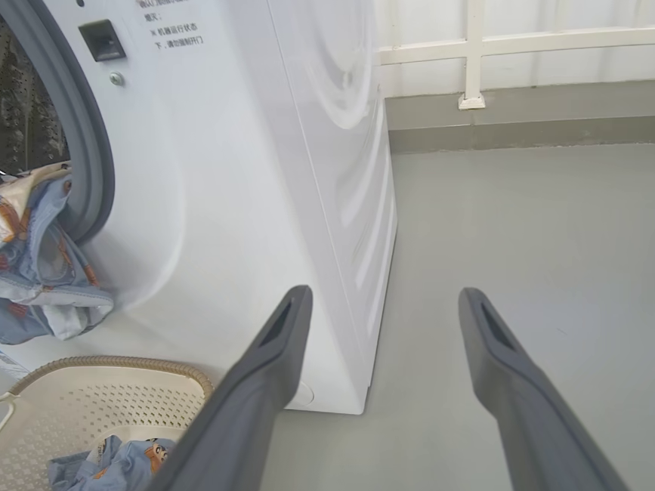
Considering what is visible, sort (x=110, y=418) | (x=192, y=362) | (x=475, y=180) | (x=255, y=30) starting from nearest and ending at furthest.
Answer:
(x=255, y=30)
(x=192, y=362)
(x=110, y=418)
(x=475, y=180)

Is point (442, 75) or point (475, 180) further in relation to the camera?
point (442, 75)

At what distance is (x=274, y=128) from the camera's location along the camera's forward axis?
22.9cm

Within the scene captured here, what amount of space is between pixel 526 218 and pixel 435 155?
1.108 feet

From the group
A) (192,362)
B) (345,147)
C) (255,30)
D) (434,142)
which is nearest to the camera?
(255,30)

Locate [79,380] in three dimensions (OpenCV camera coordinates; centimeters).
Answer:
(-30.8, 16.9, 49.8)

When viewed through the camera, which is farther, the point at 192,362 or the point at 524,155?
the point at 524,155

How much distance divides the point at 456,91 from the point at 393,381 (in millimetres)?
801

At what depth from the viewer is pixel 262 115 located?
0.218 metres

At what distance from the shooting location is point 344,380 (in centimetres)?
39.9

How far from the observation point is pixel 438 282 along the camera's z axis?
59.5 centimetres

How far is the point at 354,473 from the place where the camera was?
0.417m

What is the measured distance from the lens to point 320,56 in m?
0.290

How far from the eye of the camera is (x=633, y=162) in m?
0.712

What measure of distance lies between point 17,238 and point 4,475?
31.9 centimetres

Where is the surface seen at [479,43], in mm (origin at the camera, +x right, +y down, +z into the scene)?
(350, -467, 798)

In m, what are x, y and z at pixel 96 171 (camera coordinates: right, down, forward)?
(-0.176, -0.057, 0.304)

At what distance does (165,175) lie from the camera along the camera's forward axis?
0.935 feet

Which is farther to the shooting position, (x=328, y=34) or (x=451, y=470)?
(x=451, y=470)

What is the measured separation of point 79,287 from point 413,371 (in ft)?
1.267

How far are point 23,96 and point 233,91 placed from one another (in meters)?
0.509

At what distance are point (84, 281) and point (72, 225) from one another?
5.2cm

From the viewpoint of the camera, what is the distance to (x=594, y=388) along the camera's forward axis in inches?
15.84
